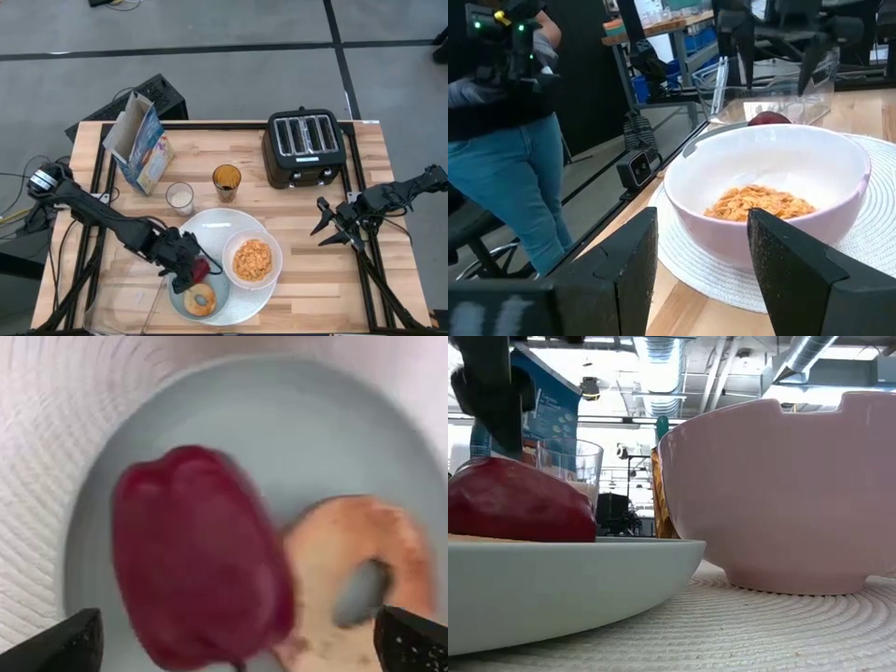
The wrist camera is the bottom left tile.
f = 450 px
Q: Tell me how far the end effector's fingertips are from the apple @ (202, 560). Measure in cm.
A: 5.1
